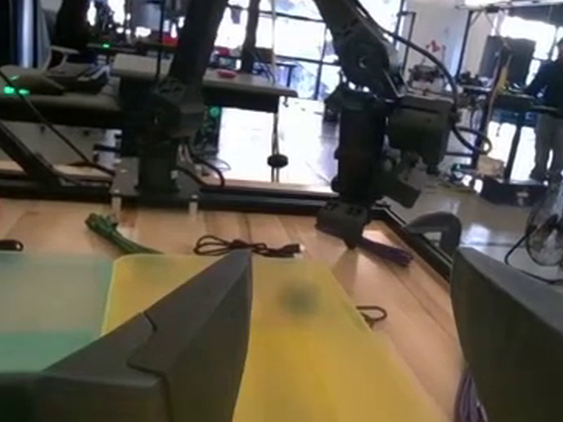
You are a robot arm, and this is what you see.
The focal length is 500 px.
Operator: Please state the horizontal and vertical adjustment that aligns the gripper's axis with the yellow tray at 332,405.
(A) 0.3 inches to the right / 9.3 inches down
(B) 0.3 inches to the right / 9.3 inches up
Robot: (A) 0.3 inches to the right / 9.3 inches down
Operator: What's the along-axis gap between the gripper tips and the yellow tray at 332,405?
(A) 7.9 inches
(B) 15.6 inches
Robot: (A) 7.9 inches
